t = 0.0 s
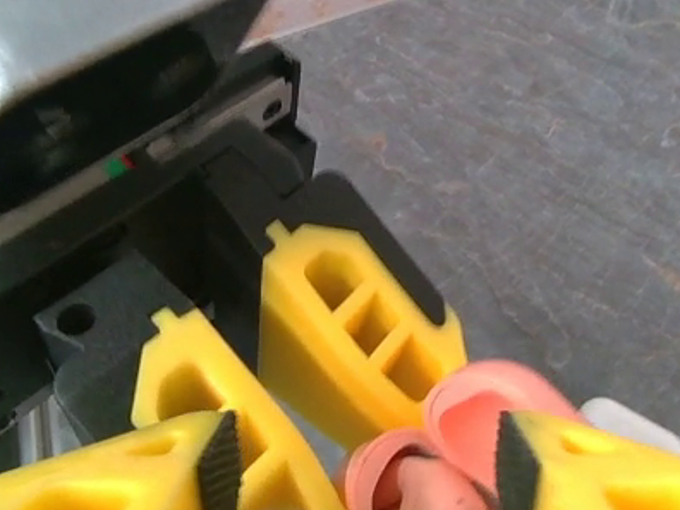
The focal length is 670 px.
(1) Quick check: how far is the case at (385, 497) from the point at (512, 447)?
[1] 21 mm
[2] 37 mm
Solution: [2] 37 mm
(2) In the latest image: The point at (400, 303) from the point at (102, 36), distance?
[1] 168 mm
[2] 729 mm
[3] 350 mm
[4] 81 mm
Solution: [4] 81 mm
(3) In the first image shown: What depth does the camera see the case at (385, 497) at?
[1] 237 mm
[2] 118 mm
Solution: [2] 118 mm
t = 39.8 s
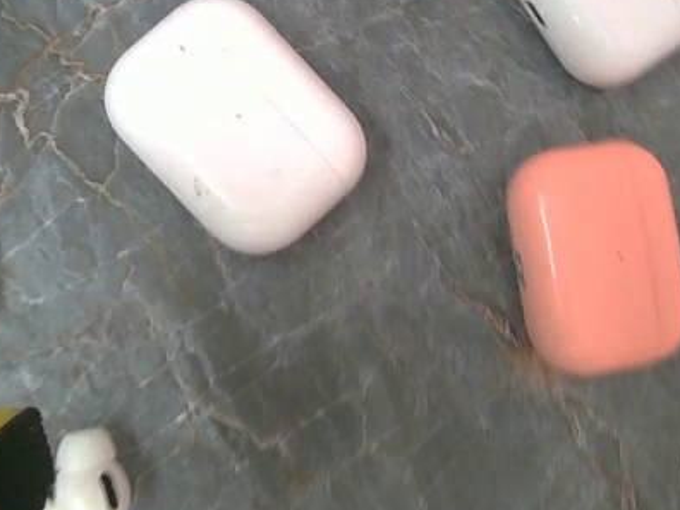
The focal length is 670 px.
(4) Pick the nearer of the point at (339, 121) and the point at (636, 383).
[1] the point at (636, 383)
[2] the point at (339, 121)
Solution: [2] the point at (339, 121)
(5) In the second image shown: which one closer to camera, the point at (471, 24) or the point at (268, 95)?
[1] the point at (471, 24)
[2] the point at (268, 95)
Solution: [2] the point at (268, 95)
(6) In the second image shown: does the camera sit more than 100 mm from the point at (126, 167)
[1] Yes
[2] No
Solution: [1] Yes
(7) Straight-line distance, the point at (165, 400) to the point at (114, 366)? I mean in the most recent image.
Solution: 15 mm.
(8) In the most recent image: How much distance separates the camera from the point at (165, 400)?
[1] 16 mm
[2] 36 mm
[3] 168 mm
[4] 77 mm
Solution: [3] 168 mm
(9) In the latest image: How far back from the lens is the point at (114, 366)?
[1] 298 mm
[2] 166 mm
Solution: [2] 166 mm
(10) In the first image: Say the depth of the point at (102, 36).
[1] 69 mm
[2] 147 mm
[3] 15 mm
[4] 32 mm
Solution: [1] 69 mm
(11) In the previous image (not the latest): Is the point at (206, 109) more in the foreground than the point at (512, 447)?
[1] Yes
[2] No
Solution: [2] No
